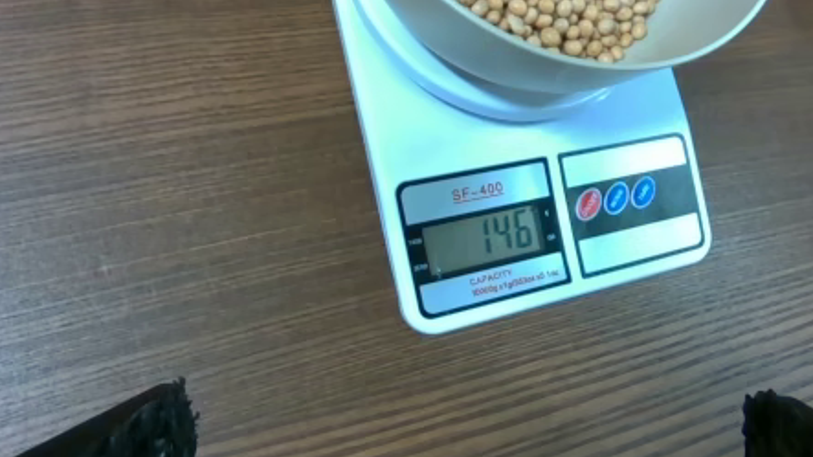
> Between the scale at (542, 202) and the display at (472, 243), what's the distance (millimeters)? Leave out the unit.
36
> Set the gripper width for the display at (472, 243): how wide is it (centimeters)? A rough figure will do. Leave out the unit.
2
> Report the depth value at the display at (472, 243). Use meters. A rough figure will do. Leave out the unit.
0.25
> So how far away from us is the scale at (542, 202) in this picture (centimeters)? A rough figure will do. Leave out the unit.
26
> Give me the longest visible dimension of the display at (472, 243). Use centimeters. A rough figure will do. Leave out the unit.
5
